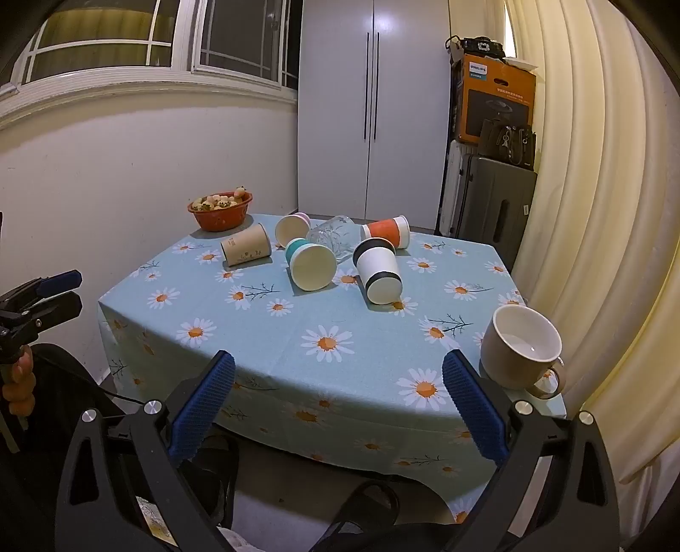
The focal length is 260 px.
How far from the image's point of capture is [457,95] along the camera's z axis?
1.134 m

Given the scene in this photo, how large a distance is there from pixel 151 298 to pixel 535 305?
1.385 m

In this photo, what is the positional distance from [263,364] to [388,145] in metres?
1.613

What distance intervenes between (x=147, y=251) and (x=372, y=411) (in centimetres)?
88.3

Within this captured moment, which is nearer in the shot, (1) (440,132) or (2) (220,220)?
(2) (220,220)

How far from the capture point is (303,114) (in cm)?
150.7

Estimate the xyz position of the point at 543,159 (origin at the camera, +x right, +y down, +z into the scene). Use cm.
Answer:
(97.2, -57.5, 83.2)

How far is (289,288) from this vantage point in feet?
1.389

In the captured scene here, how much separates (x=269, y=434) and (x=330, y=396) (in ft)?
0.660

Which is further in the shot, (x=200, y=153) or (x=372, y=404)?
(x=200, y=153)

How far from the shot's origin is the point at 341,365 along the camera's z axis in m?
0.291

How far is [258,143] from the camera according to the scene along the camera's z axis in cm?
125.4

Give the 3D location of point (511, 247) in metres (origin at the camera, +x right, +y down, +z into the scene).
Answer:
(0.898, -0.179, 1.113)

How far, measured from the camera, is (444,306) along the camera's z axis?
15.25 inches

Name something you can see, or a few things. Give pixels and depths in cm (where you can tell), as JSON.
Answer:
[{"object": "table", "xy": [263, 361], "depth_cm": 29.1}, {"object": "teal-sleeved cup", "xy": [310, 266], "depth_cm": 39.9}, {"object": "clear glass", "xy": [333, 236]}, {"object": "beige mug", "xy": [520, 352]}, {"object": "pink-banded cup", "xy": [291, 230], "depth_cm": 52.2}, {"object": "orange-sleeved cup", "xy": [386, 231]}]

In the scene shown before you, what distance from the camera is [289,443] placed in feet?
1.215

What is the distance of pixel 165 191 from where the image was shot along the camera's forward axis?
75.1 centimetres

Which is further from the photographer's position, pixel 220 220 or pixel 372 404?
pixel 220 220
